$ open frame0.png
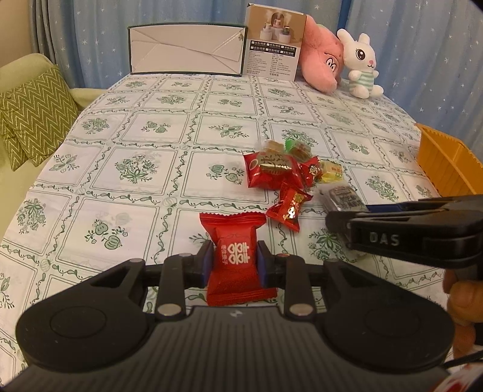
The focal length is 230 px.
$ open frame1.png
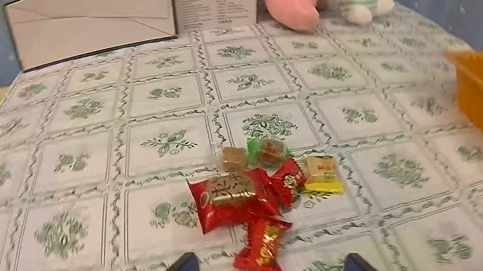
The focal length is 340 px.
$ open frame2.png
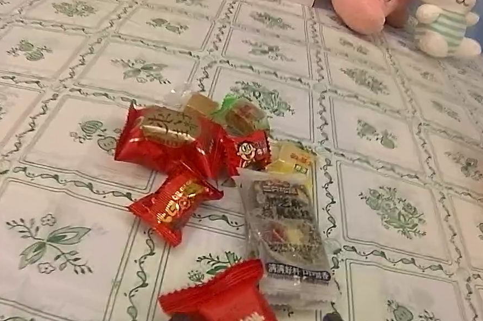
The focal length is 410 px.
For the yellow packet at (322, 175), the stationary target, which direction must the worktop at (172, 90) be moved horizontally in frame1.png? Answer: right
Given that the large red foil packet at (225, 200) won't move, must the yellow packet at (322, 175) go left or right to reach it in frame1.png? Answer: left
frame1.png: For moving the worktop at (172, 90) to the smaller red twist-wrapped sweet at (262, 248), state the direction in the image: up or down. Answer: down
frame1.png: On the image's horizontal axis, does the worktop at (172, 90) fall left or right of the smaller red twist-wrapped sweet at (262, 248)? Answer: left
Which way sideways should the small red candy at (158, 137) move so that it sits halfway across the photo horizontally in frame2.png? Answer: right
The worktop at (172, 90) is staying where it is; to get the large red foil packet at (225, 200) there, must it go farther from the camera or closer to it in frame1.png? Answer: farther
